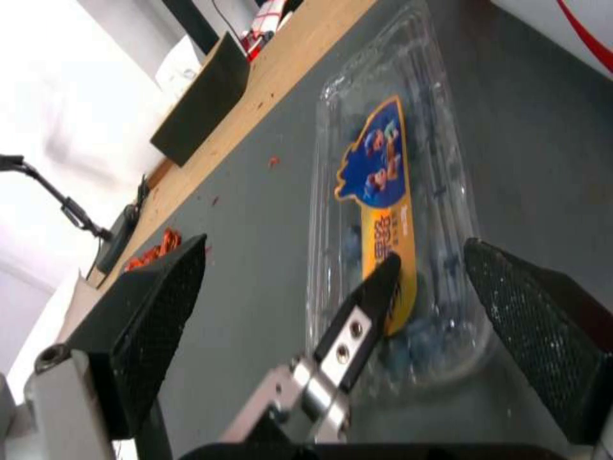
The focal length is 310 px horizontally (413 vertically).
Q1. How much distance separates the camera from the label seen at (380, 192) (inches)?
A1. It's roughly 9.0in from the lens.

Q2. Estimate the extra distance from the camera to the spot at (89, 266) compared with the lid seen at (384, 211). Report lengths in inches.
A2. 33.8in more distance.

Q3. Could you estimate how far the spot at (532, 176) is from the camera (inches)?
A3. 6.7in.

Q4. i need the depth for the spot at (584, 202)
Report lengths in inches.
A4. Its depth is about 5.8in.

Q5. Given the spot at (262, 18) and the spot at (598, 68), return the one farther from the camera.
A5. The spot at (262, 18).

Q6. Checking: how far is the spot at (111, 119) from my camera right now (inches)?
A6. It's about 29.3in away.

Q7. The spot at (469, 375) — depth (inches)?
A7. Close to 5.9in.

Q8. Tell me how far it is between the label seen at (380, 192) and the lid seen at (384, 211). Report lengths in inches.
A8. About 0.5in.

